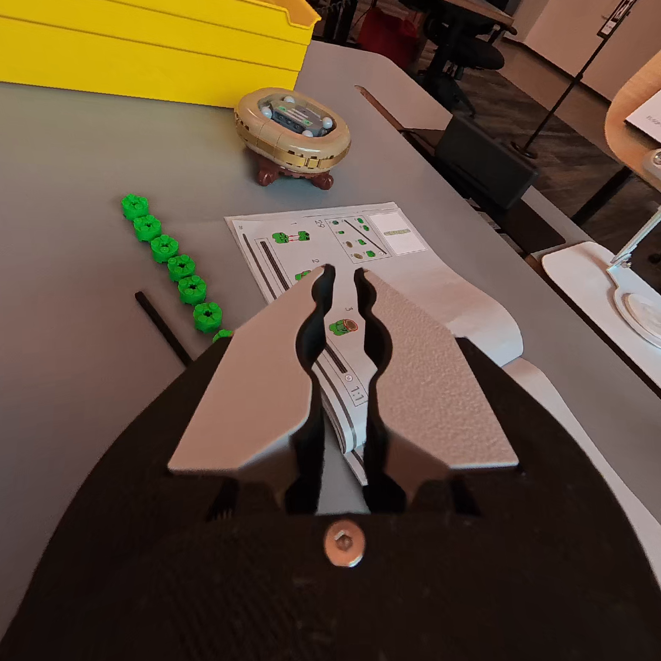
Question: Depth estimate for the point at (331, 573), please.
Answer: About 5.1 cm.

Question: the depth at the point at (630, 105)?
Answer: About 27.3 cm.

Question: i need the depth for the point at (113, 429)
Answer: About 17.6 cm.

